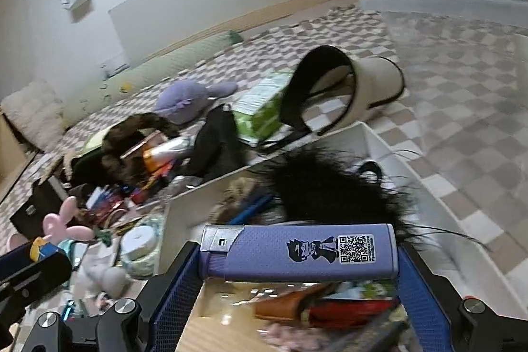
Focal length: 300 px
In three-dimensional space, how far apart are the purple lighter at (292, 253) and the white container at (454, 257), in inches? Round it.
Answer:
about 7 inches
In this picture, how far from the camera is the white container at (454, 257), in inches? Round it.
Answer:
about 9 inches
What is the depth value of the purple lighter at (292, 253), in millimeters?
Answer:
about 107 millimeters
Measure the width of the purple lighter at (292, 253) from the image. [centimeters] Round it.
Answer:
about 2 centimeters
